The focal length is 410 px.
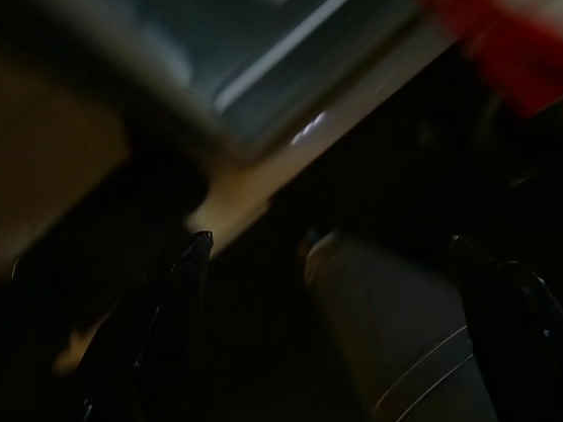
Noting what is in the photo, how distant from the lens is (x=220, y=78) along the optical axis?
462 mm

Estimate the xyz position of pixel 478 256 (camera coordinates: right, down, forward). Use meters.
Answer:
(0.045, 0.010, 0.092)

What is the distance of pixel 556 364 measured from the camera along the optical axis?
0.07 metres

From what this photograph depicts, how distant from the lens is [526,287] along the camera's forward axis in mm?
78

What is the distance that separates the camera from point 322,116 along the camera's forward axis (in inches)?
24.28

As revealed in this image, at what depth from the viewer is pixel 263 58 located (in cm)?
44.6

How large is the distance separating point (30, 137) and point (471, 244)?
0.91 meters

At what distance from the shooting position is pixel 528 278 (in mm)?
80

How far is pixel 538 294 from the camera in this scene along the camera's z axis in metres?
0.08

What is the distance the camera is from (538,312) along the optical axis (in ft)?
0.24

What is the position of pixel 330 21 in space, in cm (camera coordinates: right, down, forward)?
(5.3, -20.2, 43.1)

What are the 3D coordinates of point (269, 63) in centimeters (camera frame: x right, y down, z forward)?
(-1.2, -16.6, 45.7)

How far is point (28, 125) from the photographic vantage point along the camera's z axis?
2.668ft
